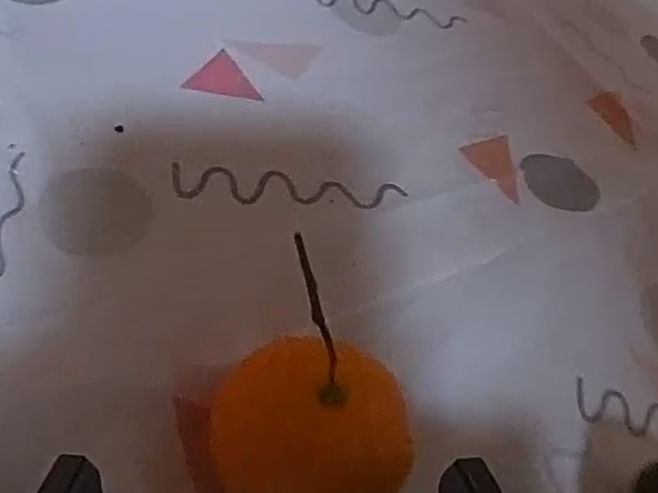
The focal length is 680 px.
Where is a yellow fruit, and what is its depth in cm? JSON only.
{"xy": [307, 456], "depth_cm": 11.9}
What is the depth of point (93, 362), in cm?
15.1
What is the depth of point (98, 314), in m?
0.16
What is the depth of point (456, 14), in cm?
27.3
